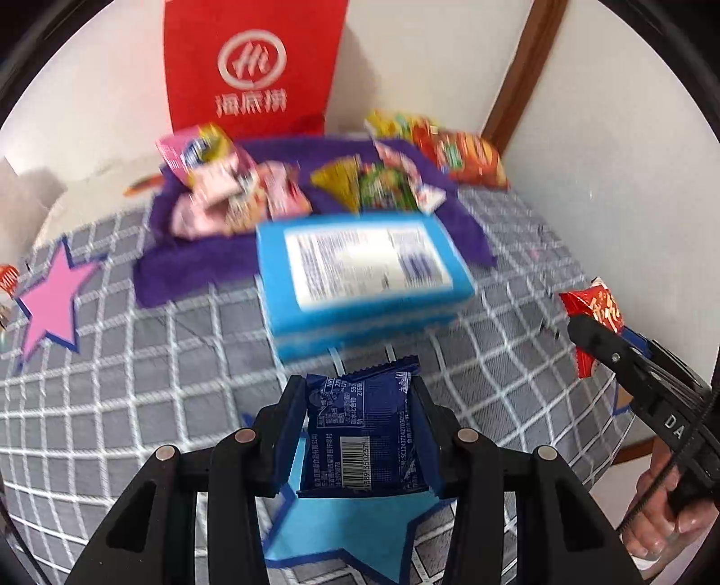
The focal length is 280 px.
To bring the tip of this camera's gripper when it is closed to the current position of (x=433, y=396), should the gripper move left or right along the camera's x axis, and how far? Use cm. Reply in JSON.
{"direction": "right", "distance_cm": 6.2}

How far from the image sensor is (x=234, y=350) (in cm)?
19.6

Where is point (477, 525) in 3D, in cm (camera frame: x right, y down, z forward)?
(2.7, 4.6, 4.2)

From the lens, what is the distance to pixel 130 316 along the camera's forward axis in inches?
7.36

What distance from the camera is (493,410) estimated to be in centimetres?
20.5

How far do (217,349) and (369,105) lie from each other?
51.6 centimetres

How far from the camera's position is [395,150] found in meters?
0.358

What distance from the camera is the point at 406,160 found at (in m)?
0.320

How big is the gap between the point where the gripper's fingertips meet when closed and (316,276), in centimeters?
7.7

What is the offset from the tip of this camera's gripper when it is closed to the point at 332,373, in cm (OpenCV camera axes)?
(-1.7, 1.1, 7.1)

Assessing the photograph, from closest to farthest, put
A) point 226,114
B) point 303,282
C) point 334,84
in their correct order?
1. point 303,282
2. point 226,114
3. point 334,84

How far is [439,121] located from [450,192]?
364 millimetres

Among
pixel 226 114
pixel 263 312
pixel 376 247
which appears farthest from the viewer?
pixel 226 114

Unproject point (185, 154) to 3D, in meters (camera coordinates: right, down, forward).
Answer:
(-0.193, -0.179, 0.232)

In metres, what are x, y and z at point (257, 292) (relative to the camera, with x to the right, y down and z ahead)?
(-0.084, -0.017, 0.227)

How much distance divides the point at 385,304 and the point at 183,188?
26.3cm

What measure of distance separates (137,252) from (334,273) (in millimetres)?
223

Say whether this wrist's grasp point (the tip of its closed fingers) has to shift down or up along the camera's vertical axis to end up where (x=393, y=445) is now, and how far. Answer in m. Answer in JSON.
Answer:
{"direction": "down", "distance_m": 0.019}

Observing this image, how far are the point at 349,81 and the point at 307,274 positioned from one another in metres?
0.446

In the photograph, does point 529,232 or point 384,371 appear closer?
point 384,371

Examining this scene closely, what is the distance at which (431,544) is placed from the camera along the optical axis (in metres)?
0.142

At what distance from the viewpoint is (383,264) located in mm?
191

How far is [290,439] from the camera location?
86mm

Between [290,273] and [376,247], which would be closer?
[290,273]

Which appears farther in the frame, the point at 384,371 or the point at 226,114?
the point at 226,114

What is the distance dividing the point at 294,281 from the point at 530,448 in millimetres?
244

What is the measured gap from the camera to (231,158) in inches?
9.72
